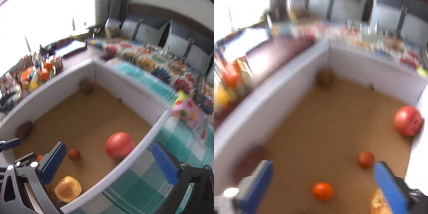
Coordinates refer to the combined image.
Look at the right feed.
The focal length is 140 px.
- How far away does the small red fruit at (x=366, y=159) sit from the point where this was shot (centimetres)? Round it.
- Maybe 23 cm.
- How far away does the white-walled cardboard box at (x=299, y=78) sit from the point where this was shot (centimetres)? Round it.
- Maybe 33 cm.
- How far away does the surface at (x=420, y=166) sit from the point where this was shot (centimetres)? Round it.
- Maybe 18 cm.
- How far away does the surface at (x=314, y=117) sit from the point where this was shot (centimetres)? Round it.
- Maybe 31 cm.
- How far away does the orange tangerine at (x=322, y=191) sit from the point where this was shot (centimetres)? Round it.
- Maybe 18 cm.
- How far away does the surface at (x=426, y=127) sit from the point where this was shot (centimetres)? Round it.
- Maybe 22 cm.
